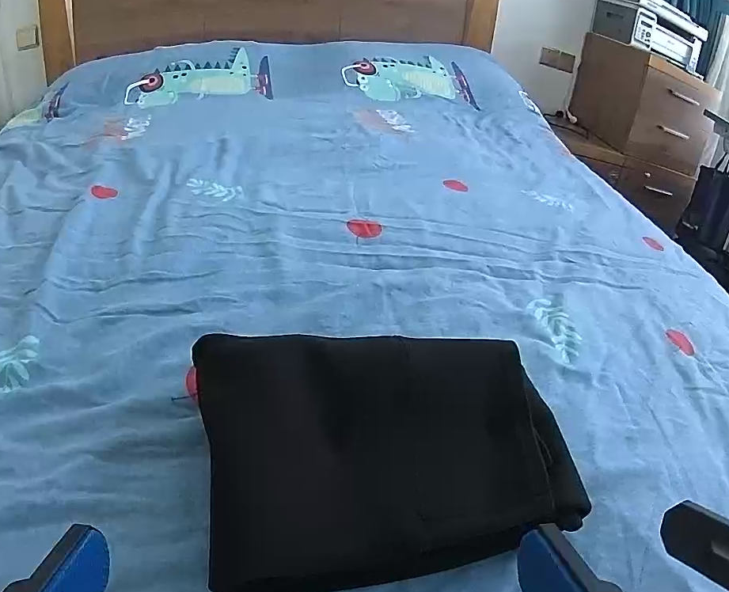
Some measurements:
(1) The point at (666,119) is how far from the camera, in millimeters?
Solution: approx. 1475 millimeters
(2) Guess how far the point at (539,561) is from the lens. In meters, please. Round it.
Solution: approx. 0.09 meters
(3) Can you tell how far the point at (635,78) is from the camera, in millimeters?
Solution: approx. 1424 millimeters
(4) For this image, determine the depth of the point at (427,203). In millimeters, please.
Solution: approx. 665 millimeters
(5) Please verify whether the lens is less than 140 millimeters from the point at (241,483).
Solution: no
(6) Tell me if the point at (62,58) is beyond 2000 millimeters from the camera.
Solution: no
